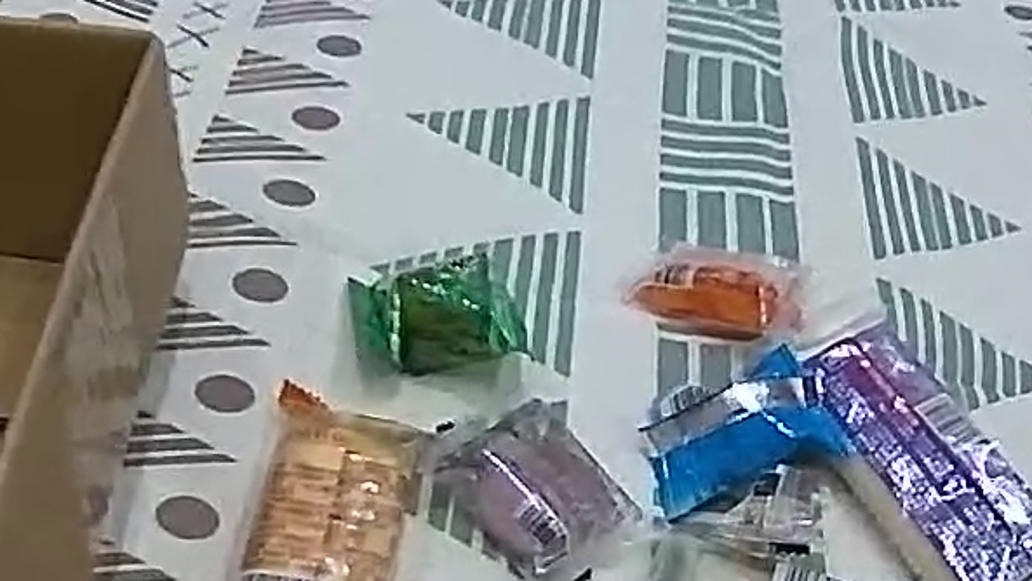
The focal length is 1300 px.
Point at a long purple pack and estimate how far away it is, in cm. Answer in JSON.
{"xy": [938, 489], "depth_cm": 38.7}
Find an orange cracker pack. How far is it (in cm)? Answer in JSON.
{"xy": [321, 559], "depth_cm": 33.2}
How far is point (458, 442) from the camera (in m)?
0.379
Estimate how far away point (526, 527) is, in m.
0.356
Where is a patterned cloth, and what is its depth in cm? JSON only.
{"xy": [730, 20], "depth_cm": 57.1}
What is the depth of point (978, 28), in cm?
60.7
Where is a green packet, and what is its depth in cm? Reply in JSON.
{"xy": [437, 315], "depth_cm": 39.4}
